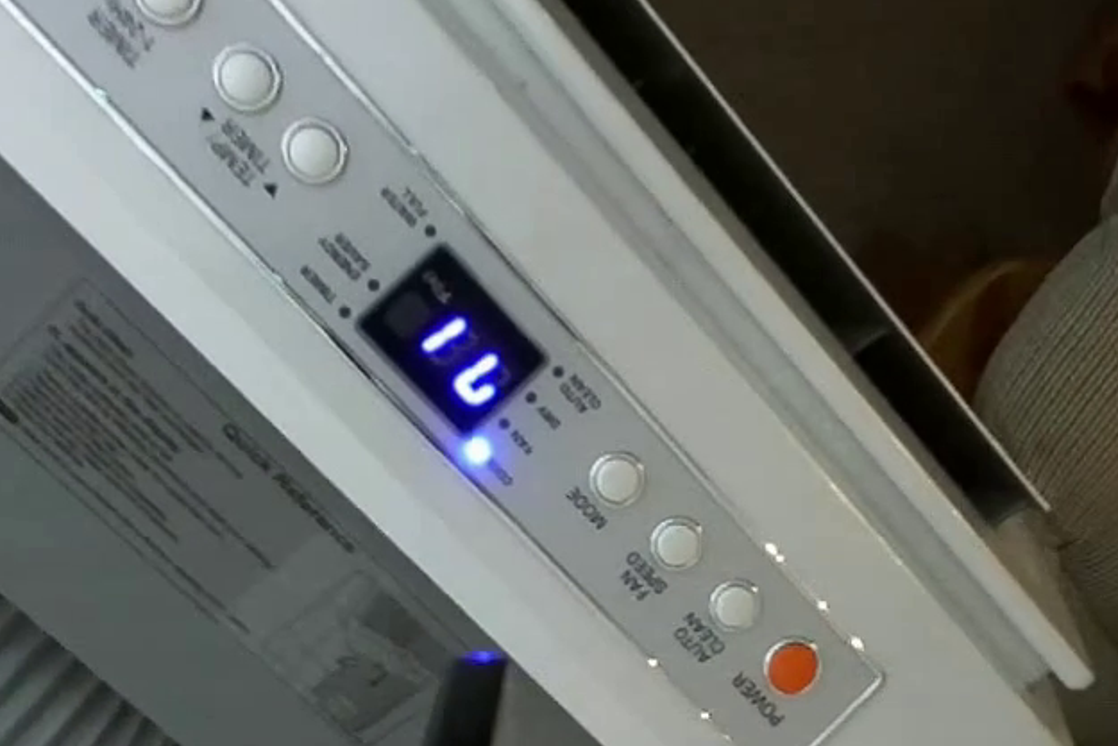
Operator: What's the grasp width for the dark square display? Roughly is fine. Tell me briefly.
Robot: 4 cm or so.
